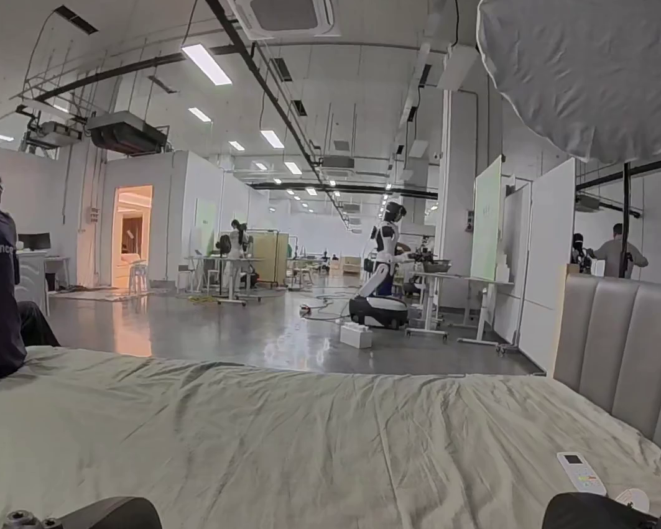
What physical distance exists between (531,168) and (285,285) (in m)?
5.227

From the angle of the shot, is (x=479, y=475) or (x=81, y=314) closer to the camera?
(x=479, y=475)

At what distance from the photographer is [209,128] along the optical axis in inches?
285.81

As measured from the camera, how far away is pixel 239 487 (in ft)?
1.402

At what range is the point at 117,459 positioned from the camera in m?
0.452

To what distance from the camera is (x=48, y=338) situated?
1415mm

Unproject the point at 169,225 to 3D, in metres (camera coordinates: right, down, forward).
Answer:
(-3.210, -0.878, 6.679)

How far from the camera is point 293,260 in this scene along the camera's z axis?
22.519 feet

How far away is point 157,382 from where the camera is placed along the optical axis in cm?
81.1

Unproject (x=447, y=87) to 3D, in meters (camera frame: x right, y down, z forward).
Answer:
(1.625, -2.655, 4.646)

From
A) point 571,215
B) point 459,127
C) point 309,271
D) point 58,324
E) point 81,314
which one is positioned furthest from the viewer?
point 309,271

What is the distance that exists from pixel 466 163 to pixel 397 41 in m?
2.465

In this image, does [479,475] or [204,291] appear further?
[204,291]

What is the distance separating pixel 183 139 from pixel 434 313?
20.747 feet

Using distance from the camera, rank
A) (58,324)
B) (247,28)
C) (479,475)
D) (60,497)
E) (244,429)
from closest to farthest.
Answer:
(60,497), (479,475), (244,429), (247,28), (58,324)

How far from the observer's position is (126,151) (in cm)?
646.9

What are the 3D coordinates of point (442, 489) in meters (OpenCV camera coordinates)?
(0.166, 0.329, 0.430)

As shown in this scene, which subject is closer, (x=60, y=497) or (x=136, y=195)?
(x=60, y=497)

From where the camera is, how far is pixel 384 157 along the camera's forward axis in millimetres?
7500

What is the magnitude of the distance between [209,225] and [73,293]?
3154 mm

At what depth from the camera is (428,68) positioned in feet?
18.870

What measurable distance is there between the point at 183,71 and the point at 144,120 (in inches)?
50.09

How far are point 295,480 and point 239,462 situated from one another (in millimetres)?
104
